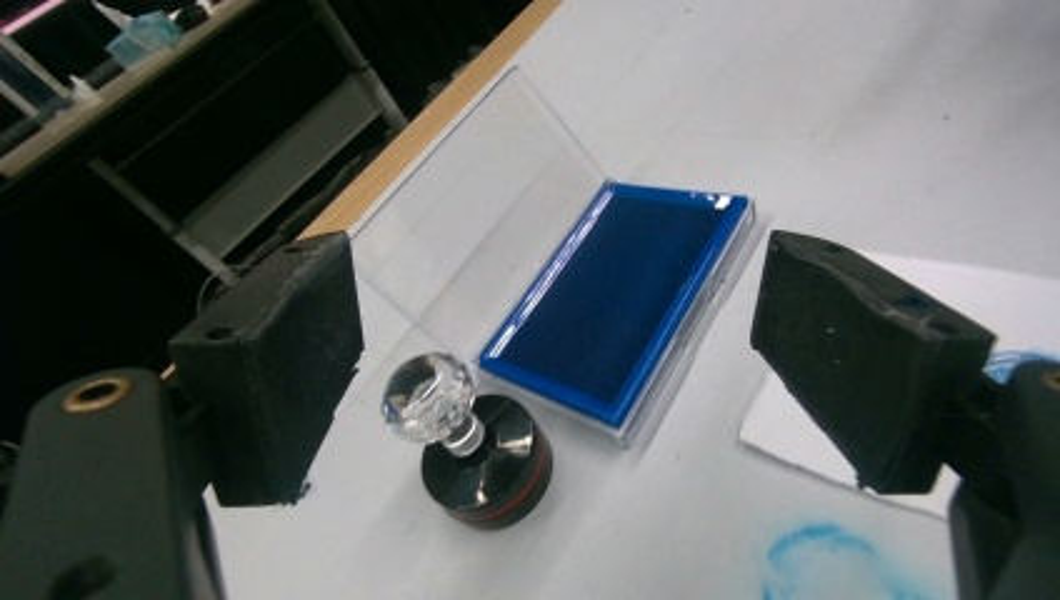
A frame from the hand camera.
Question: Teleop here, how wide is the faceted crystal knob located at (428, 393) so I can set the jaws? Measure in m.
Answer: I'd estimate 0.031 m.

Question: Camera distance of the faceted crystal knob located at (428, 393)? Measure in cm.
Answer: Around 19.1 cm.

